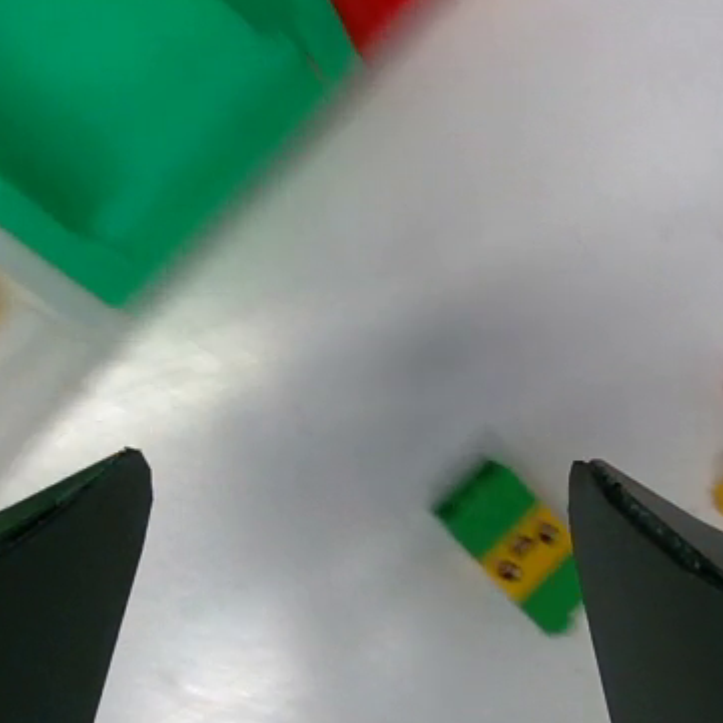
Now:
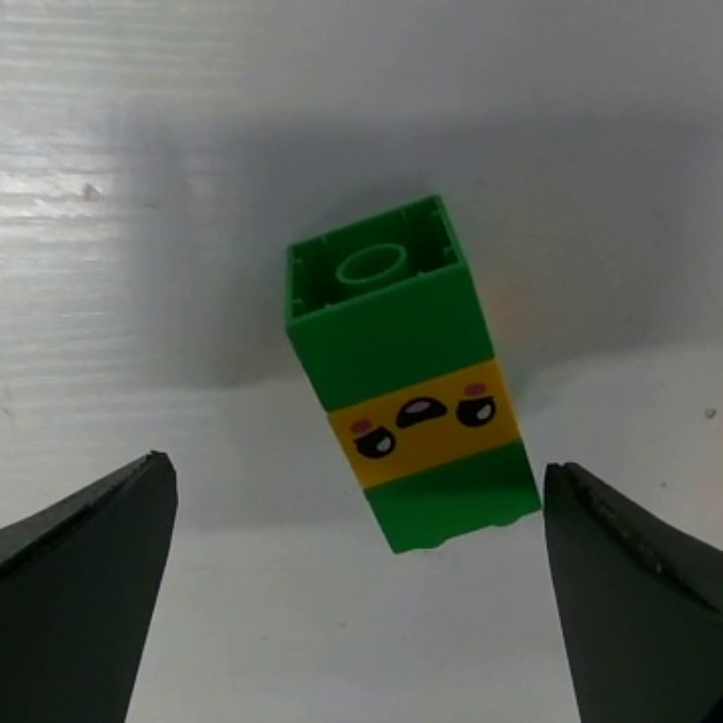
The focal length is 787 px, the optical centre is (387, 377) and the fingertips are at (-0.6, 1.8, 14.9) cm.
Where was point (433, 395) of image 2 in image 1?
[525, 535]
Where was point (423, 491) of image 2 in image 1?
[545, 591]
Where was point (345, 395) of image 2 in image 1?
[482, 548]
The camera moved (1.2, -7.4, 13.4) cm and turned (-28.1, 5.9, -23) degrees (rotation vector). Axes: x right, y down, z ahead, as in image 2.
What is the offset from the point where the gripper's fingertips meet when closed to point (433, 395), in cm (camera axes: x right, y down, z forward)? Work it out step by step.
In image 1: (525, 535)
Lens distortion: small
Without the rotation = (525, 535) rotated by (28.1, -5.9, 23) degrees = (450, 177)
Parallax in y = 177 - 395 = -218 px
Pixels from centre = 177 - 377 = -200 px
Depth = (focal length * move down - pixels from centre * move ahead) / parallax = (787 * (-7.4) - (-200) * 13.4) / (-218) = (-5823.8 - (-2680)) / (-218) = -3143.8 / (-218) = 14.4 cm
Right of the camera = (x - centre x) * depth / focal length = (433 - 387) * 14.4 / 787 = 0.8 cm
Down from the camera = (y - centre y) * depth / focal length = (395 - 377) * 14.4 / 787 = 0.3 cm
From the fingertips = (right, down, depth) - fingertips = (0.8, 0.3, 14.4) - (-0.6, 1.8, 14.9) = (1.4, -1.5, -0.5) cm
Between the fingers? maybe
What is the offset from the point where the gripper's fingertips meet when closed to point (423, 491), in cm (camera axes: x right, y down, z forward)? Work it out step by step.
In image 1: (545, 591)
Lens distortion: small
Without the rotation = (545, 591) rotated by (28.1, -5.9, 23) degrees = (444, 234)
Parallax in y = 234 - 491 = -257 px
Pixels from centre = 234 - 377 = -143 px
Depth = (focal length * move down - pixels from centre * move ahead) / parallax = (787 * (-7.4) - (-143) * 13.4) / (-257) = (-5823.8 - (-1916.2)) / (-257) = -3907.6 / (-257) = 15.2 cm
Right of the camera = (x - centre x) * depth / focal length = (423 - 387) * 15.2 / 787 = 0.7 cm
Down from the camera = (y - centre y) * depth / focal length = (491 - 377) * 15.2 / 787 = 2.2 cm
From the fingertips = (right, down, depth) - fingertips = (0.7, 2.2, 15.2) - (-0.6, 1.8, 14.9) = (1.3, 0.4, 0.3) cm
Between the fingers? yes
